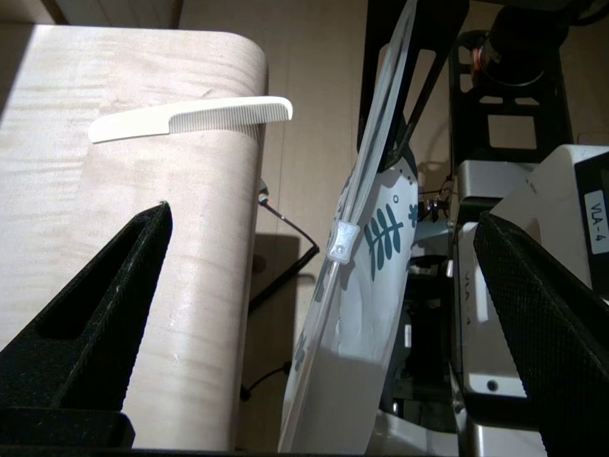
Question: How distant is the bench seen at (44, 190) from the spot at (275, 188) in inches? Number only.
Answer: 34.2

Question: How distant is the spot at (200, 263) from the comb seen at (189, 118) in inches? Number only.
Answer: 4.9

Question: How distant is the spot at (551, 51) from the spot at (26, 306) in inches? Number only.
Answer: 25.0

